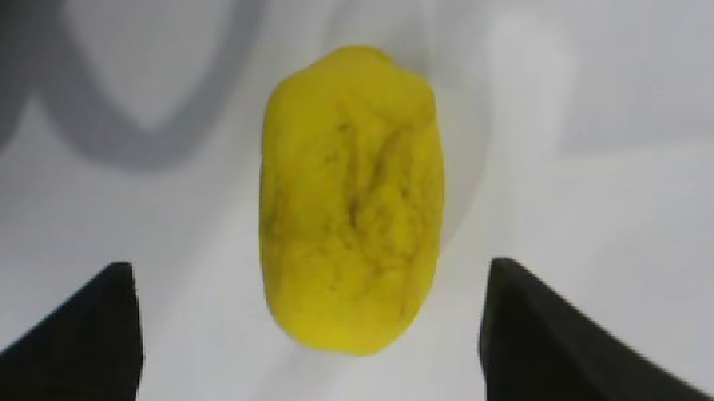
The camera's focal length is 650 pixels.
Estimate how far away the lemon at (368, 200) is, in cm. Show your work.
Physical size: about 4.0 cm
Endpoints: (261, 195), (443, 205)
Size in pixels = sqrt((443 - 261)^2 + (205 - 195)^2) = 182 px
Distance = focal length * physical size / size in pixels = 650 * 4.0 / 182 = 14.3 cm
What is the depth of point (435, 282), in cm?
17.8
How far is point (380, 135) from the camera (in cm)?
13.7
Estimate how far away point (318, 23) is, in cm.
17.7
